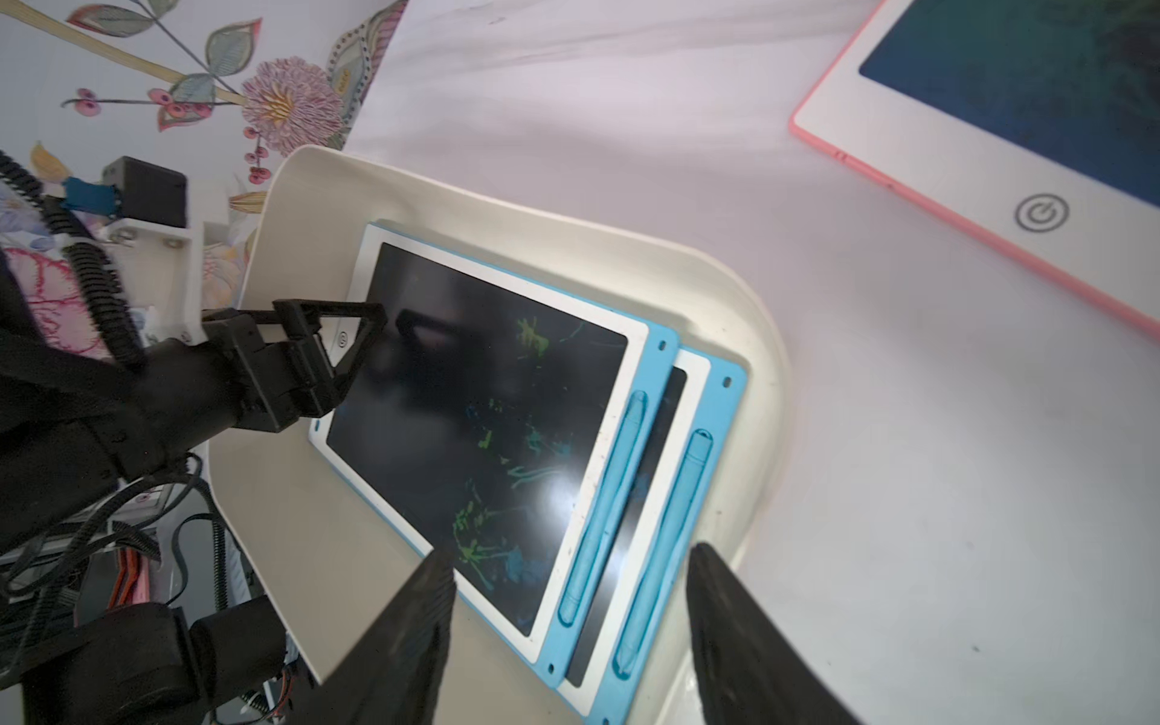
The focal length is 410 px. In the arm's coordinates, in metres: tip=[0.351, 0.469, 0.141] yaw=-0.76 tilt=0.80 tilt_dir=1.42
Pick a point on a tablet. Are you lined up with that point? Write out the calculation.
Tablet: pixel (988, 104)
Spot straight below the gripper: (693, 498)
Error right in the picture ≈ 0.119 m
Error up in the picture ≈ 0.145 m
Picture right, in the arm's axes = (cos(yaw), sin(yaw)) = (cos(-0.76), sin(-0.76)) = (0.725, -0.689)
Picture up, in the arm's axes = (-sin(yaw), cos(yaw)) = (0.689, 0.725)
Move = error right * picture right + error up * picture up = 0.119 * (0.725, -0.689) + 0.145 * (0.689, 0.725) = (0.186, 0.023) m
Target = tip + move = (0.351, 0.469) + (0.186, 0.023) = (0.537, 0.492) m
Length of the move = sqrt(0.186^2 + 0.023^2) = 0.187 m
Lined up (within 0.02 m)? 0.187 >= 0.02, so no
